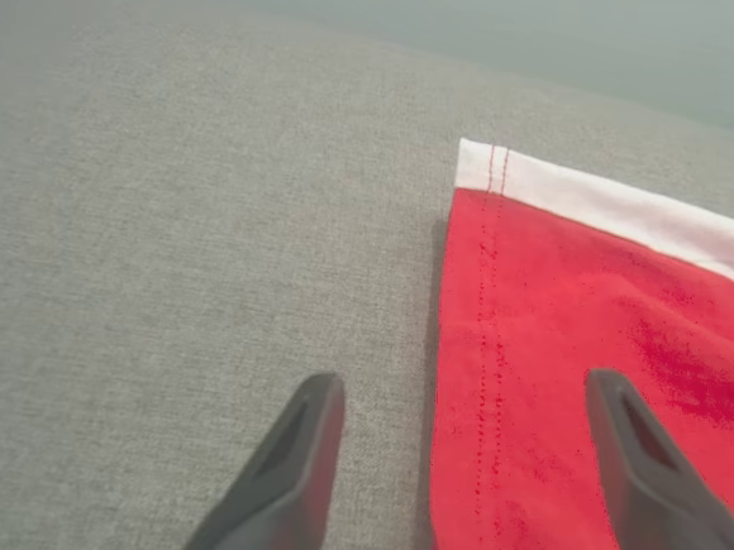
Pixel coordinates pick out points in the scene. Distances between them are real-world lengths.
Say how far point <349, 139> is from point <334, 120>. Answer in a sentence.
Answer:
I get 1.8 centimeters.
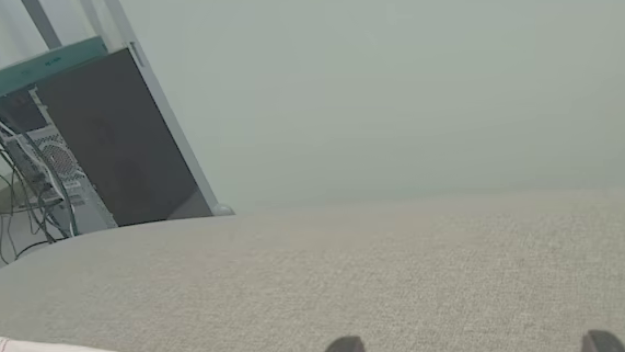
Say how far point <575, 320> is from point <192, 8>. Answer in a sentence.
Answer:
I get 65.6 centimeters.
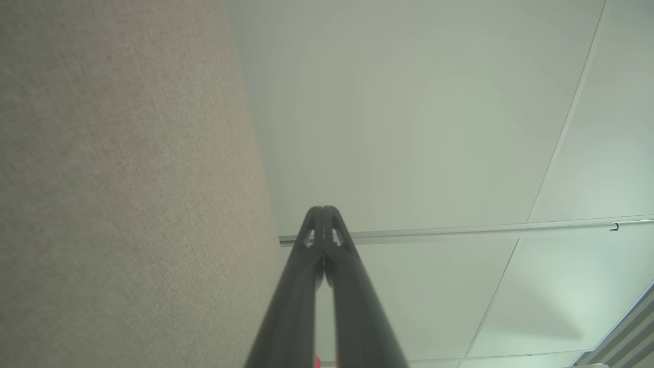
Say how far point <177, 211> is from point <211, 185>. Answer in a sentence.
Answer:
I get 5.6 centimeters.
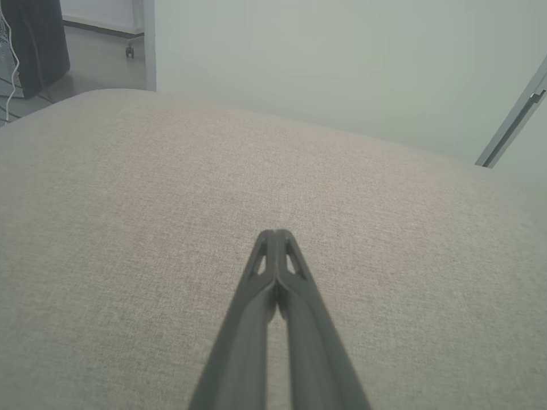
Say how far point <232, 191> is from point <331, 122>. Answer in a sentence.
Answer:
I get 55.0 centimeters.
